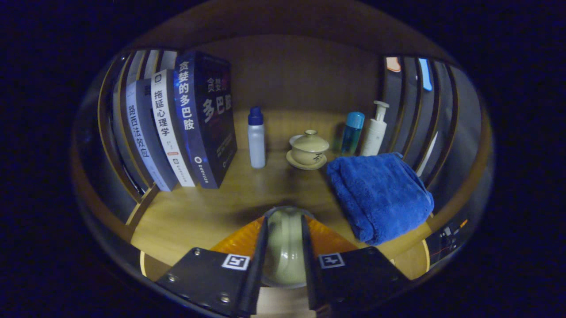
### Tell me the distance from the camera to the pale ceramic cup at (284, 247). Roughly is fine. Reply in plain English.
Close to 101 millimetres.

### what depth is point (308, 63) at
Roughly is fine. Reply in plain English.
Maybe 251 millimetres.

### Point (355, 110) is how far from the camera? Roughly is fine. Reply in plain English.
Looks like 333 millimetres.

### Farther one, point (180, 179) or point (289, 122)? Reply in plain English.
The more distant is point (289, 122).

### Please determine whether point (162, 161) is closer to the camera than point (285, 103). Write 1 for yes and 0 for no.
1

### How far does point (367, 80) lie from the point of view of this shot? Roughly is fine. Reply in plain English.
Looks like 275 millimetres.

